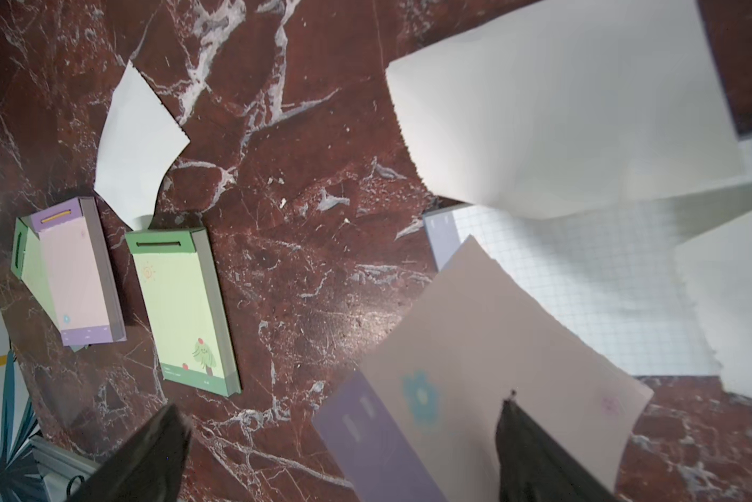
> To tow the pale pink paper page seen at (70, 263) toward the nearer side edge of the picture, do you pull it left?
yes
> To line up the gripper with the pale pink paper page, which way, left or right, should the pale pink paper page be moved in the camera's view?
right
